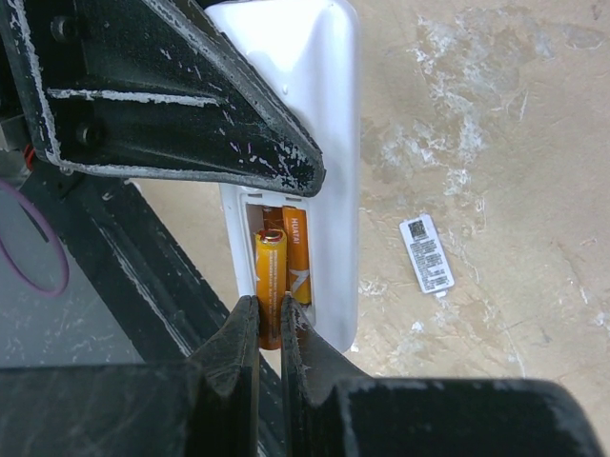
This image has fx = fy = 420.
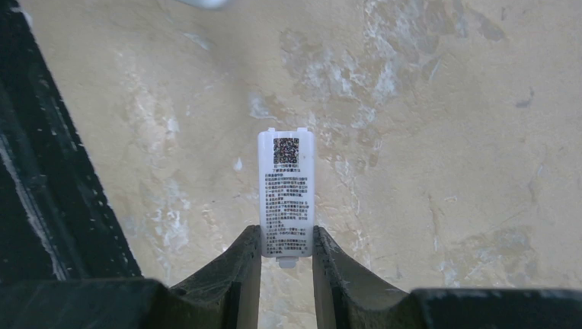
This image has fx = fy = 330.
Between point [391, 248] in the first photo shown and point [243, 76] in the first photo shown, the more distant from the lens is point [391, 248] in the first photo shown.
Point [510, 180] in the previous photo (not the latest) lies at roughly 12 in from the camera.
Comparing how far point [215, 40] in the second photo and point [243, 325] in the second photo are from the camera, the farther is point [215, 40] in the second photo.
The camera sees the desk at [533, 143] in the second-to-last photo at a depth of 12 in.
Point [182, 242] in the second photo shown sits 10 in from the camera.
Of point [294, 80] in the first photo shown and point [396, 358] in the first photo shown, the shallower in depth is point [294, 80] in the first photo shown.
